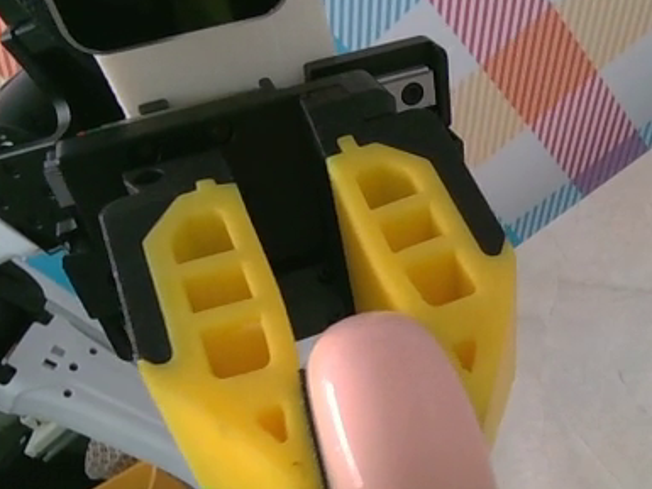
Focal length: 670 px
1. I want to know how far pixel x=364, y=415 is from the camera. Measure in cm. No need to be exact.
about 8 centimetres
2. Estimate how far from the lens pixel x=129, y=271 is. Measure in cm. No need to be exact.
about 12 centimetres
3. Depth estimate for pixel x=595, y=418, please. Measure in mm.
about 488 millimetres
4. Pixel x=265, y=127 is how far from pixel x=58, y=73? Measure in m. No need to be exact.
about 0.12 metres
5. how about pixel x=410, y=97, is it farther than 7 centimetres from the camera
yes
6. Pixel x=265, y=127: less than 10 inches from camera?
yes
